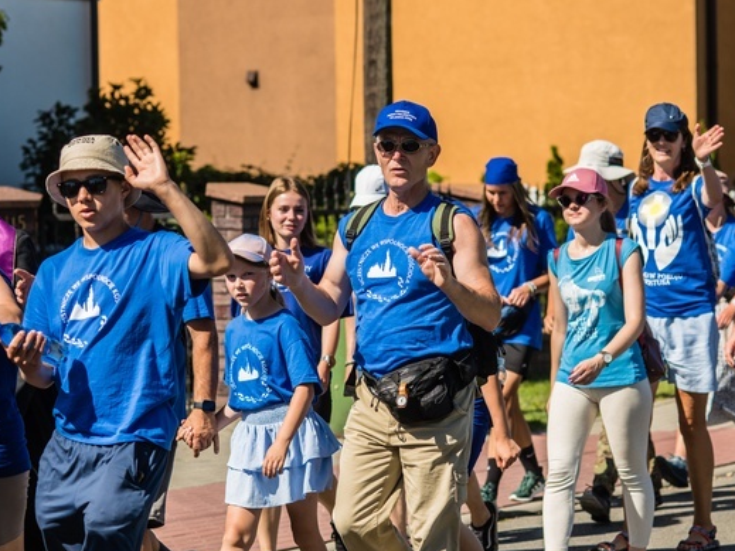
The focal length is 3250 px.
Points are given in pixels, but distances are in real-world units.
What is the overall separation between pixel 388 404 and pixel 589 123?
1099 inches

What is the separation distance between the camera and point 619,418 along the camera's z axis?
14.2 m

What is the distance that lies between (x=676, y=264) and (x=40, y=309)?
23.0ft

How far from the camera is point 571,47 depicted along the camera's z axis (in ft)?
128

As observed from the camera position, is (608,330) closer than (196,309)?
No

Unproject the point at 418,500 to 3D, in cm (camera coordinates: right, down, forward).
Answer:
(18, 79, 1133)

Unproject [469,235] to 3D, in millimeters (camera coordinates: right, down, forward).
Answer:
(351, -137, 11177)

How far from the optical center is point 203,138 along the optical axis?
4811cm

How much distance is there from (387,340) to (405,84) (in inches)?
1207

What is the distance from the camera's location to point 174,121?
48626 mm

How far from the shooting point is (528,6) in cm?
3965

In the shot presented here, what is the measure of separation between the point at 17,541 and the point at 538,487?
351 inches

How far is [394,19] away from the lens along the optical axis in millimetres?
41671

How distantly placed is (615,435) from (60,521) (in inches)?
190

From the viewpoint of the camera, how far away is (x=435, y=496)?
1131 cm

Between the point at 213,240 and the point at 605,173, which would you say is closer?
the point at 213,240

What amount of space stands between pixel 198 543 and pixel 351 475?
5337 millimetres

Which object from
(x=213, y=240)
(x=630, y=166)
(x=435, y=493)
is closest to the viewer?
(x=213, y=240)

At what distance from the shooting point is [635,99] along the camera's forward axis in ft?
126

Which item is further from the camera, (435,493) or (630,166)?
(630,166)

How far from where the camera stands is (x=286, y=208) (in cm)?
1486

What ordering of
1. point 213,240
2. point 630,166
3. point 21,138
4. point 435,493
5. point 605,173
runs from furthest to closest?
1. point 21,138
2. point 630,166
3. point 605,173
4. point 435,493
5. point 213,240

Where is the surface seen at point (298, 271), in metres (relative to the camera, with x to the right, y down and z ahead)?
(-0.24, -0.01, 11.26)
